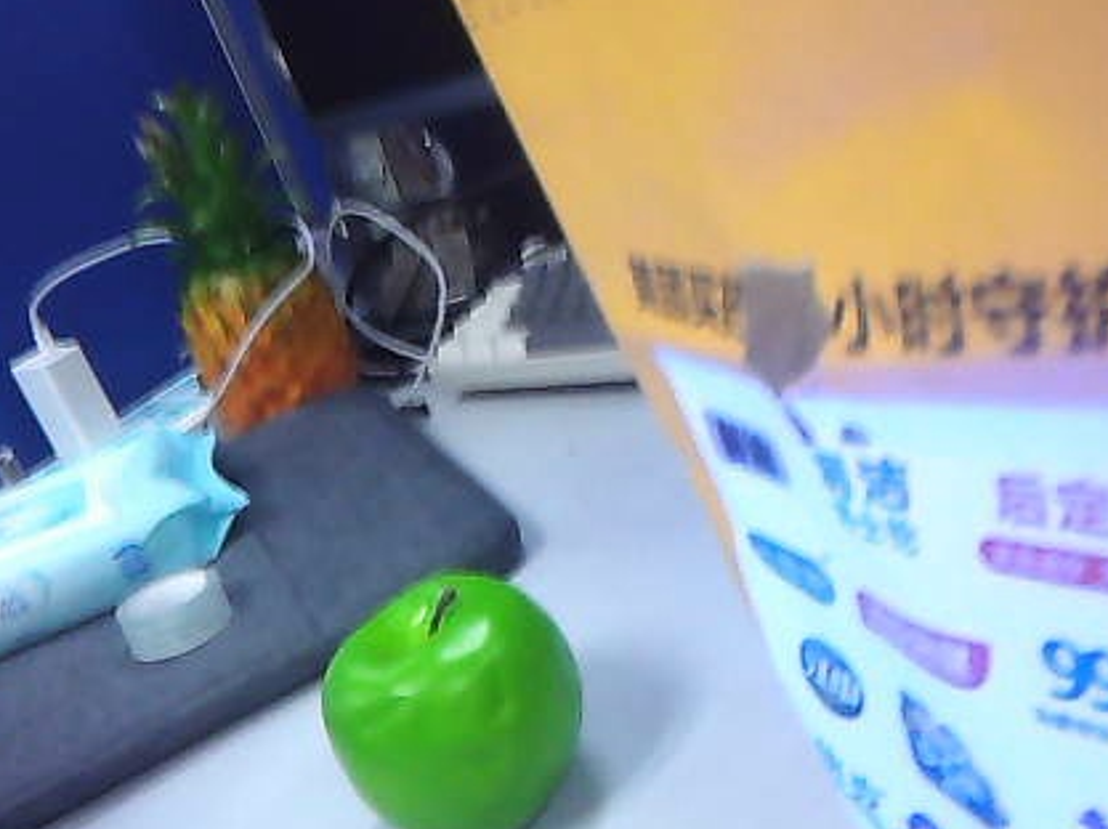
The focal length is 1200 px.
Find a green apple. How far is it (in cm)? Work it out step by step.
Position in the image: (455, 692)
Endpoints: (368, 801), (550, 619)
Size in pixels = √((550 − 368)² + (801 − 619)²) = 257 px
Real size ≈ 7.9 cm
Depth = focal length × real size / size in pixels = 1200 × 7.9 / 257 = 36.9 cm
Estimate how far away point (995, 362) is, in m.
0.117
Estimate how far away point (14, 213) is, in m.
0.812
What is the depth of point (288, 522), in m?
0.605
